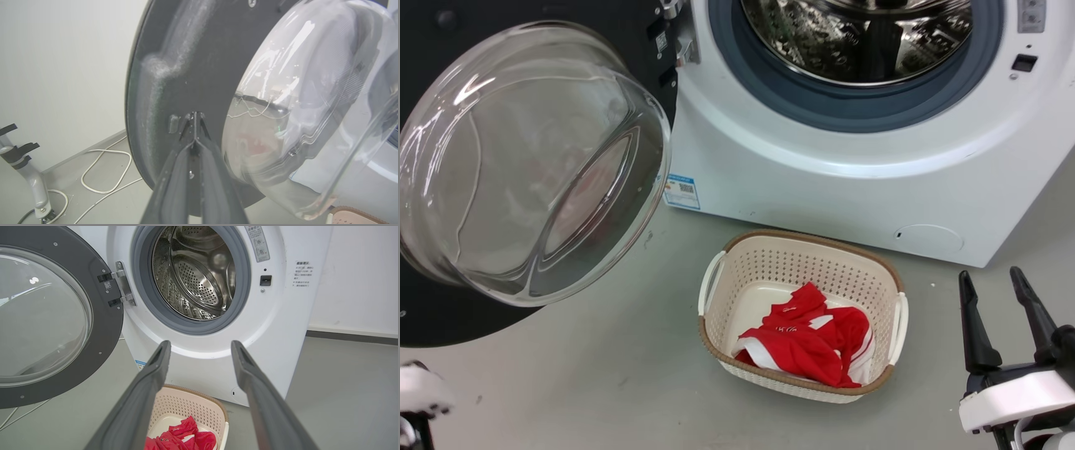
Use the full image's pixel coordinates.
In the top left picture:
Could you estimate how far the spot at pixel column 349, row 215 is from the camera? Reply in plain English.
Answer:
The spot at pixel column 349, row 215 sits about 396 mm away.
